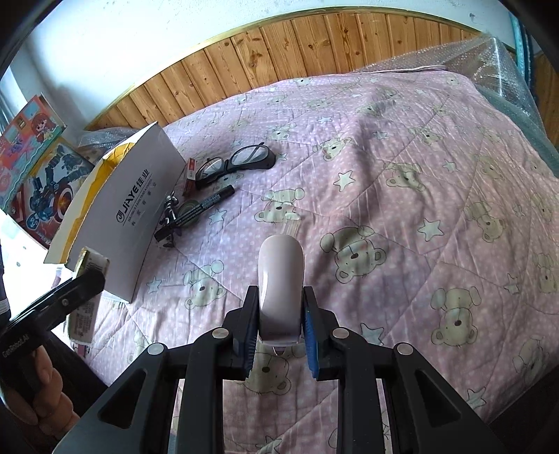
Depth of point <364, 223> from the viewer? Relative to the camera, point <364, 223> sits at a depth of 212mm.
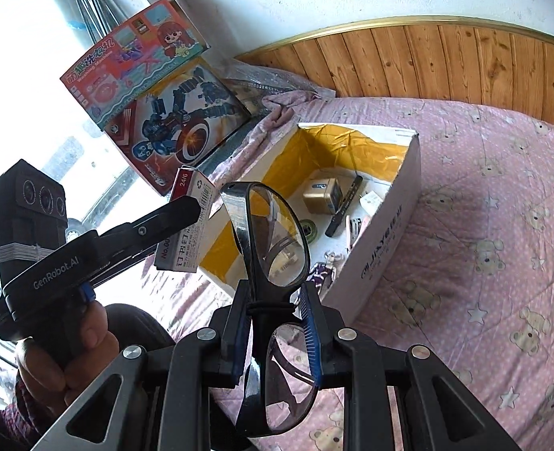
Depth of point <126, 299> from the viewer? Relative to the camera, point <126, 299> sits at a depth of 529mm.
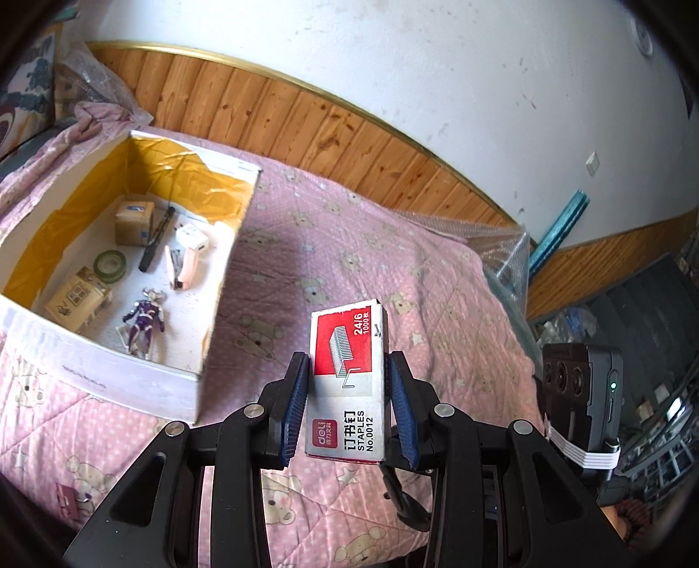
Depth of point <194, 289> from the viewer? Relative to the camera, point <194, 289> sits at a depth of 297mm.
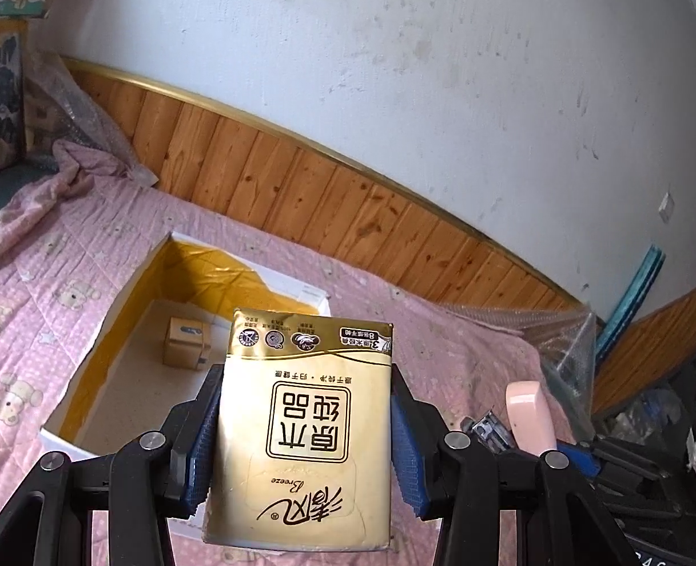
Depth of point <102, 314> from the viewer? Relative to the camera, point <102, 314> sits at a depth of 377mm.
